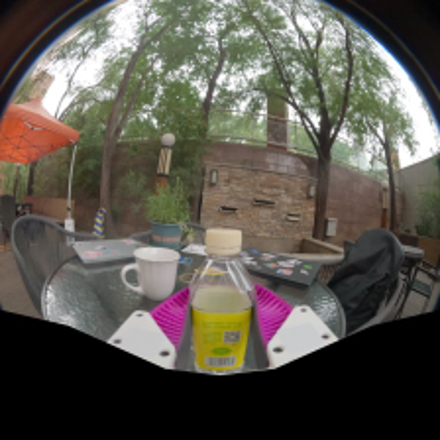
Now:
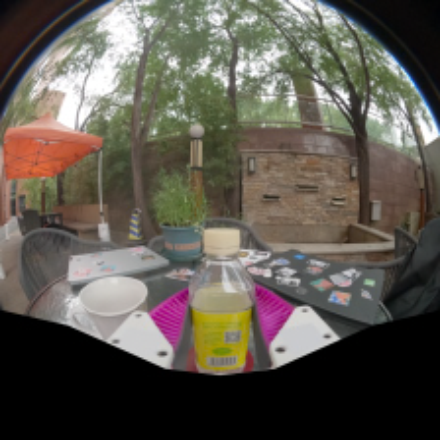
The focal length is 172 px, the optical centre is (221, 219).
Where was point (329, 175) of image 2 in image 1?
[286, 193]
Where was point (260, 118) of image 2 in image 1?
[227, 132]
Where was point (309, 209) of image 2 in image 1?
[264, 222]
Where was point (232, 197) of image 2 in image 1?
[192, 206]
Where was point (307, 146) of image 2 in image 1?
[269, 164]
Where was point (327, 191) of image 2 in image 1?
[282, 207]
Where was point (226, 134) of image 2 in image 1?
[195, 146]
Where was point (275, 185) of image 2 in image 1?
[234, 198]
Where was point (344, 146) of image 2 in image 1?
[305, 167]
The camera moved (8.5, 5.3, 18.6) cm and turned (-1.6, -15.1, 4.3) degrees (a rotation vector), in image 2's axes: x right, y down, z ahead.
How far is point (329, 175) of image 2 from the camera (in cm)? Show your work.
Same point in image 1: (286, 193)
Lens distortion: too large to triangulate
Depth by eye ≈ 261.0 cm
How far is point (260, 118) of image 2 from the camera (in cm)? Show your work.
Same point in image 1: (227, 132)
Lens distortion: too large to triangulate
Depth by eye ≈ 263.7 cm
